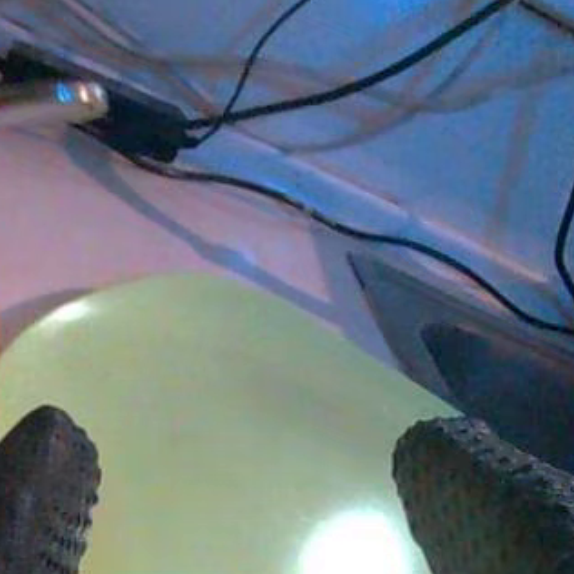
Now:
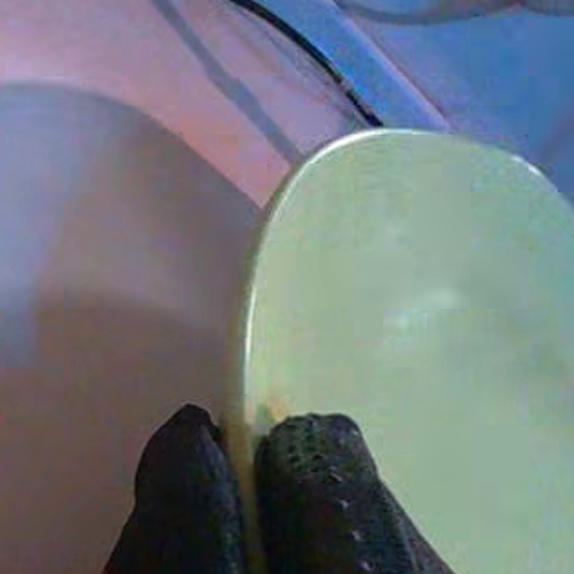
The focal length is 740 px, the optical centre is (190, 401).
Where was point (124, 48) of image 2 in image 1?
[131, 253]
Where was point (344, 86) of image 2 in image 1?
[307, 210]
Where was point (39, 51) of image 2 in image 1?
[77, 283]
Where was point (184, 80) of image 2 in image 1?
[182, 260]
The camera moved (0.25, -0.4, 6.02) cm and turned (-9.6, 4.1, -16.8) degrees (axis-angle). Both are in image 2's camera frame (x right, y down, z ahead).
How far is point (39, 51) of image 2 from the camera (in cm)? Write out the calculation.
Match in image 1: (77, 283)
Lens distortion: small
Without the rotation = (77, 283) rotated by (9.6, -4.1, 16.8) degrees = (77, 113)
Shift in y = 113 - 51 = 62 px
Pixels from centre = 113 - 401 = -288 px
Depth = (focal length * move down - pixels from centre * move ahead) / shift = (740 * (-0.4) - (-288) * 6.02) / 62 = (-296 - (-1733.76)) / 62 = 1437.76 / 62 = 23.2 cm
